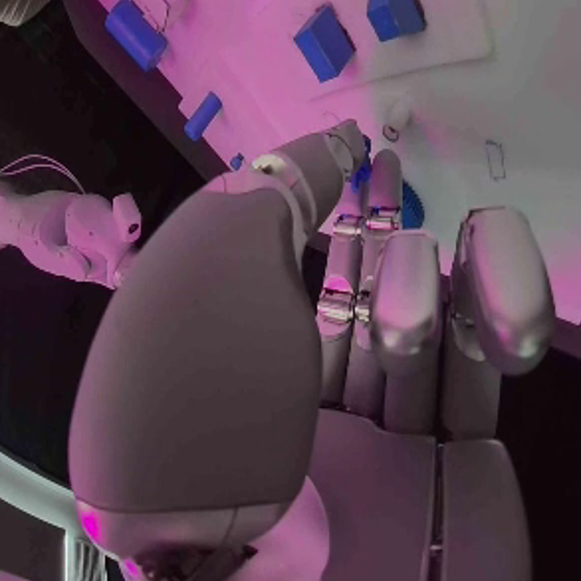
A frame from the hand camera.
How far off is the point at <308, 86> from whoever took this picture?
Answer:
About 0.135 metres.
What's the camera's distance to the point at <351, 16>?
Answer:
About 0.083 metres.
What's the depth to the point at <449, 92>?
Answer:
About 0.089 metres.
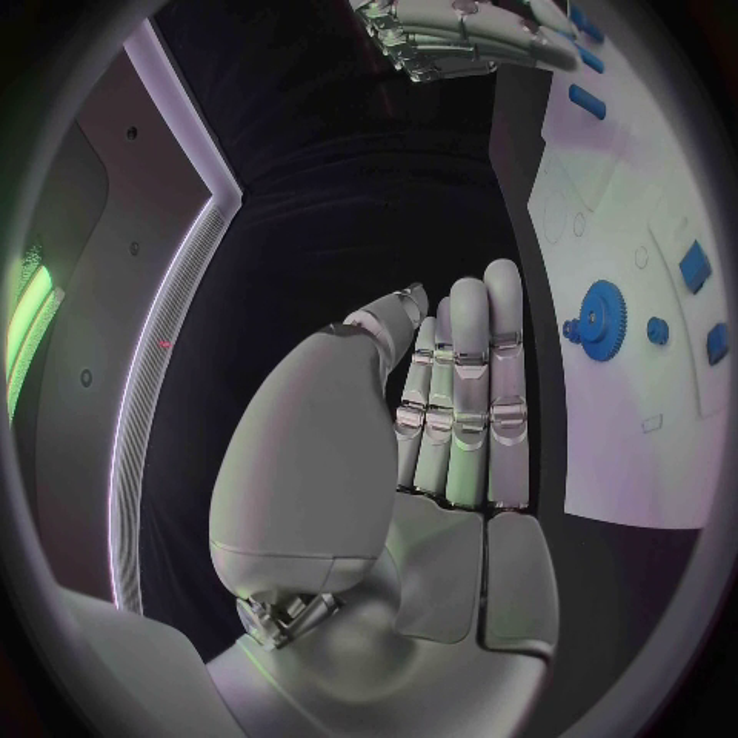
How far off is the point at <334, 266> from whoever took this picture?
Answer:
About 0.796 metres.
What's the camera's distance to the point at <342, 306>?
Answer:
About 0.732 metres.
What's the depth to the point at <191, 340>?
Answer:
About 0.910 metres.
